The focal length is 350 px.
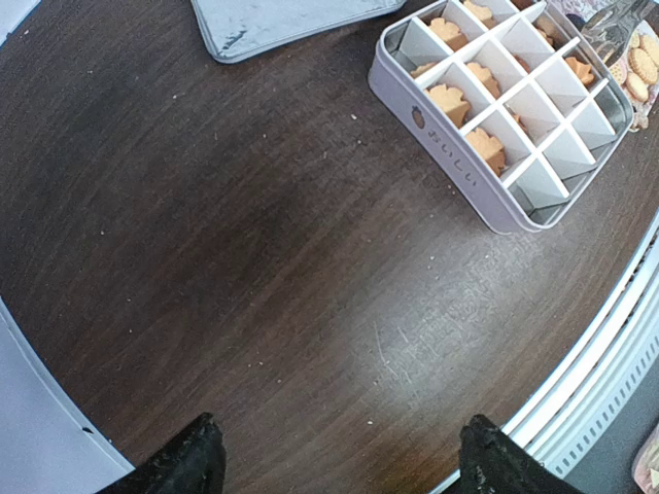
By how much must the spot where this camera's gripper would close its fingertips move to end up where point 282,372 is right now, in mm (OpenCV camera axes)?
(-44, 36, 164)

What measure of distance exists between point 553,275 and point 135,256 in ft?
1.174

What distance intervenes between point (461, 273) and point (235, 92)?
23.4 centimetres

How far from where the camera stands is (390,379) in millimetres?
262

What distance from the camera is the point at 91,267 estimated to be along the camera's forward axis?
9.69 inches

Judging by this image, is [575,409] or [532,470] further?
[575,409]

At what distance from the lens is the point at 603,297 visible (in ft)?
0.899

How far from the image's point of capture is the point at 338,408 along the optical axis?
260 mm

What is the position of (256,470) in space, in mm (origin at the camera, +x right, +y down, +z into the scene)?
(-71, 185, 257)

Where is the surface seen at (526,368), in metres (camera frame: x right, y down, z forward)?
(0.169, 0.100, 0.270)

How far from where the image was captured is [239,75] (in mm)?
252

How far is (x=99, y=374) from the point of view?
0.247m

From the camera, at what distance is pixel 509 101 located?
24.4 centimetres

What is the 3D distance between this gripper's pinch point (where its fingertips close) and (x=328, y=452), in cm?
20.0

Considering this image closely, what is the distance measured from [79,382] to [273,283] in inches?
8.43

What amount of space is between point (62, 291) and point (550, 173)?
0.414 meters

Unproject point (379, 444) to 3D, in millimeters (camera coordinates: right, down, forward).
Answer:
(34, 157, 262)

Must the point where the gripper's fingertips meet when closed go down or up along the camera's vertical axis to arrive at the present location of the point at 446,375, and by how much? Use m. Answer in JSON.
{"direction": "down", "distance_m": 0.044}

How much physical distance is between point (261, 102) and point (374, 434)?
0.286 m

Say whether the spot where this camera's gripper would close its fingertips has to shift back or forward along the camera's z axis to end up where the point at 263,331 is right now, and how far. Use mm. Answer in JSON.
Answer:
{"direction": "forward", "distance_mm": 163}

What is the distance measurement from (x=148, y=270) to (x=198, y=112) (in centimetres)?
13.4

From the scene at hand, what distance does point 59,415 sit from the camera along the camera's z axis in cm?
24.5

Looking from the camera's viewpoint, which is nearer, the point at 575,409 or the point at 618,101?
the point at 618,101

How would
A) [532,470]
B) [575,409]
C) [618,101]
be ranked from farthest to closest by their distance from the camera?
[575,409]
[618,101]
[532,470]

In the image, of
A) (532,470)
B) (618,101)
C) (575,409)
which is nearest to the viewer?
(532,470)

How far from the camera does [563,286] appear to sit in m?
0.271

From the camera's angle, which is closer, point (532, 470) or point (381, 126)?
point (532, 470)
